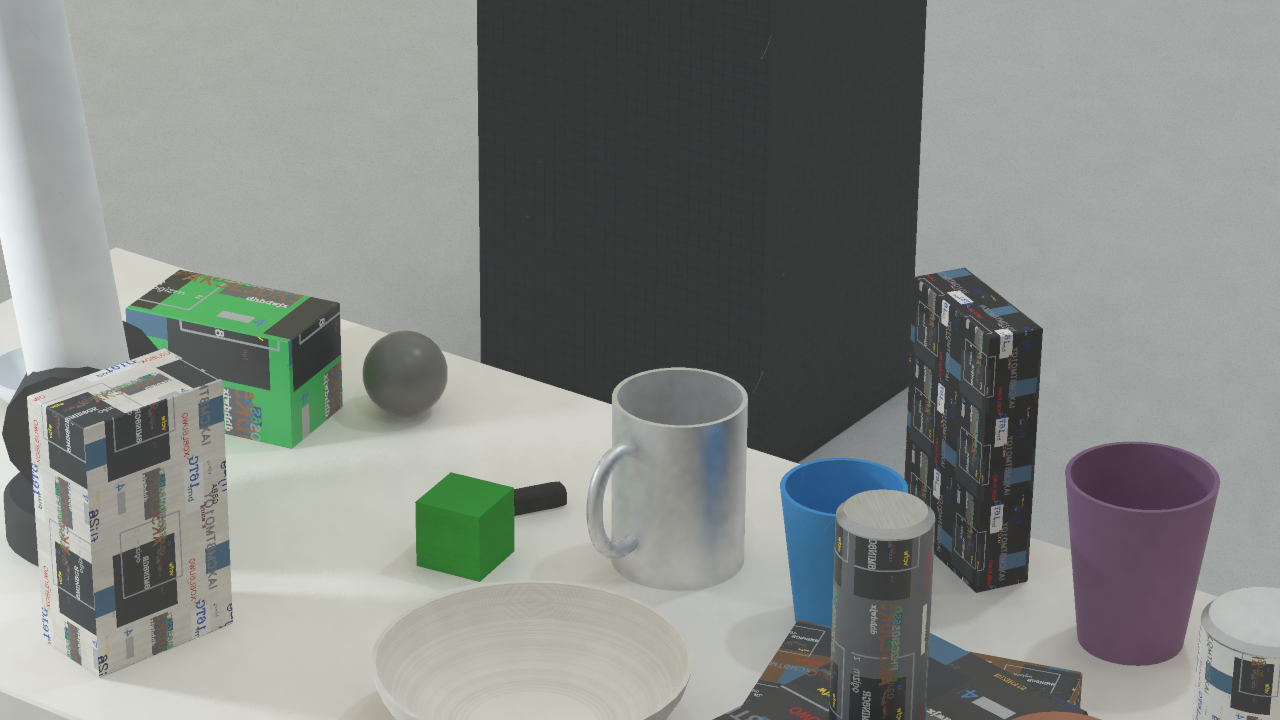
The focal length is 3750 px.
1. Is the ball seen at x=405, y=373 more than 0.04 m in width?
Yes.
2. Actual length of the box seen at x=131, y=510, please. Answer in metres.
0.18
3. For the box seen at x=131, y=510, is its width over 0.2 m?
No.
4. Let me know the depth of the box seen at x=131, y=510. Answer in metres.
2.16
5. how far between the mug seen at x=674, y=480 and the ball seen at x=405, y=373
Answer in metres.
0.28
